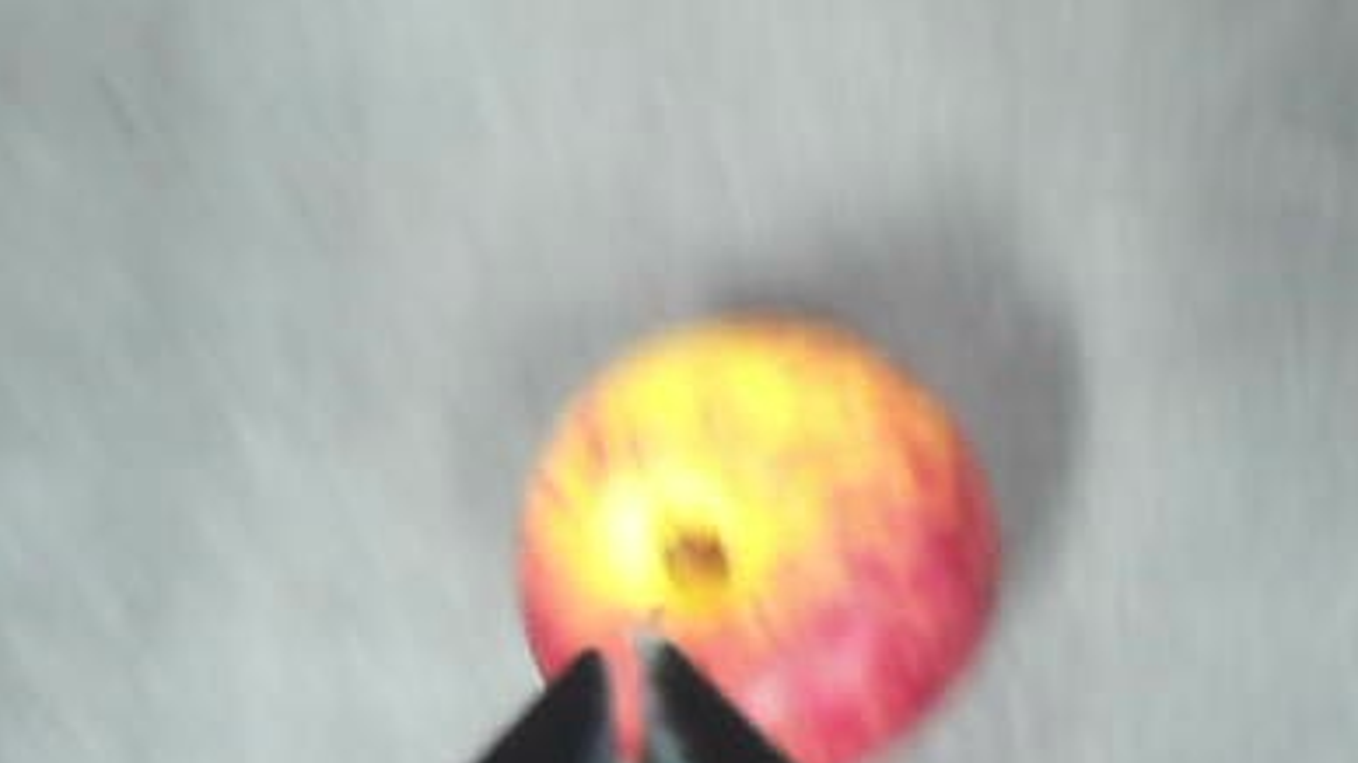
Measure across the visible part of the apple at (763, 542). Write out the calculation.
Physical size: about 7.6 cm
Opposite edges: (522, 515), (995, 569)
Size in the image = sqrt((995 - 522)^2 + (569 - 515)^2) = 476 px
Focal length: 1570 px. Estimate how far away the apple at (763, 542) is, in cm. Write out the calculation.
Depth = focal length * physical size / size in the image = 1570 * 7.6 / 476 = 25.1 cm
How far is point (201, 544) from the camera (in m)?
0.332
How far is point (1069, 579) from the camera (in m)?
0.278
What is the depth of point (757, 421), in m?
0.241
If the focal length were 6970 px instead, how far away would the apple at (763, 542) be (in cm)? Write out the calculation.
Depth = focal length * physical size / size in the image = 6970 * 7.6 / 476 = 111.3 cm
